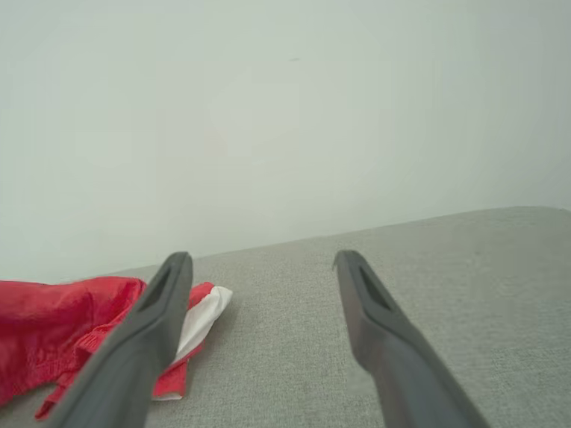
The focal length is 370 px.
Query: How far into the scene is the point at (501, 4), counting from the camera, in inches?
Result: 20.3 in
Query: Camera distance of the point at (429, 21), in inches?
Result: 20.6 in
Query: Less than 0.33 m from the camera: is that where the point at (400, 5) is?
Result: No
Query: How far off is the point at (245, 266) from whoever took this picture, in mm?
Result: 430 mm
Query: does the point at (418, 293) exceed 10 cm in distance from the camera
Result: Yes
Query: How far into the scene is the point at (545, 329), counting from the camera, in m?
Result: 0.271 m
